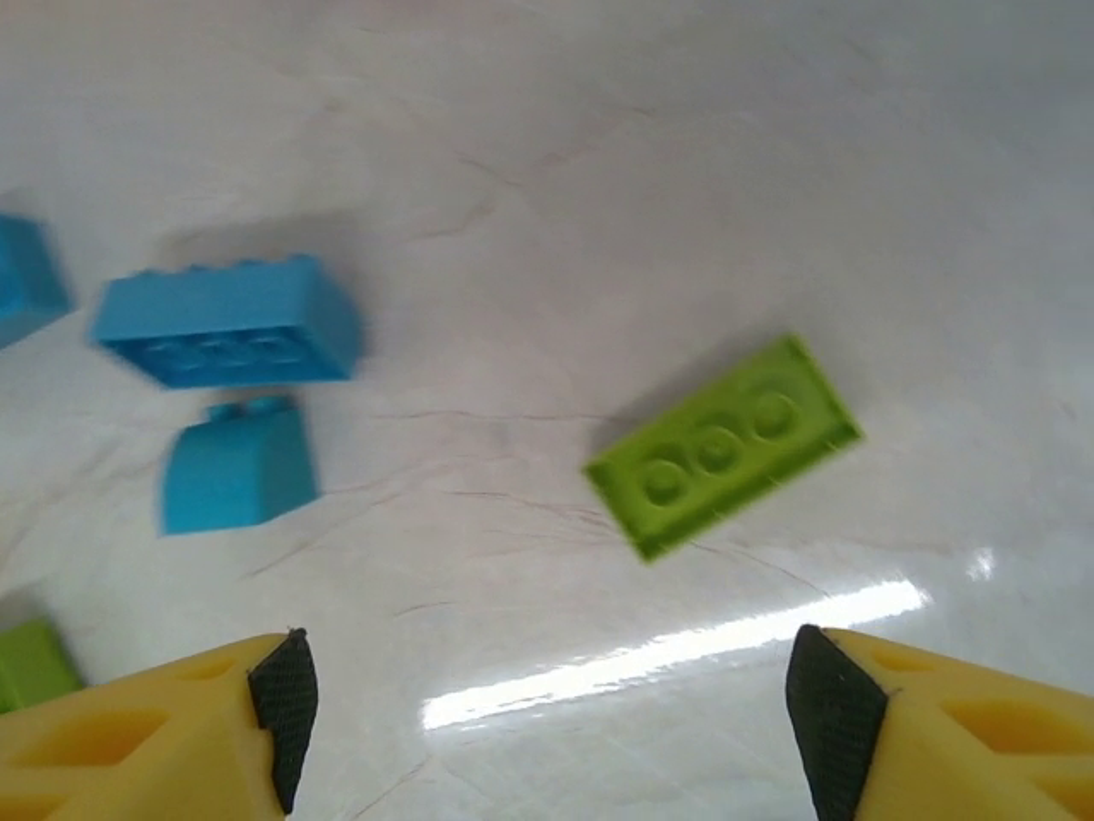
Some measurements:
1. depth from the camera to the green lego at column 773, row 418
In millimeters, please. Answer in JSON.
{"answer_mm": 168}
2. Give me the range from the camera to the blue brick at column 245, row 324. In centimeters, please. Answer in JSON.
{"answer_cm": 16.6}
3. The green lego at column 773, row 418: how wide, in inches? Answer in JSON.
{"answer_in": 1.2}
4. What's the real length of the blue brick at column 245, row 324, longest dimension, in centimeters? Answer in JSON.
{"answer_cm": 6.9}
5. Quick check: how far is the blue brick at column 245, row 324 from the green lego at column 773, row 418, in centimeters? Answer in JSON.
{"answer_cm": 13.4}
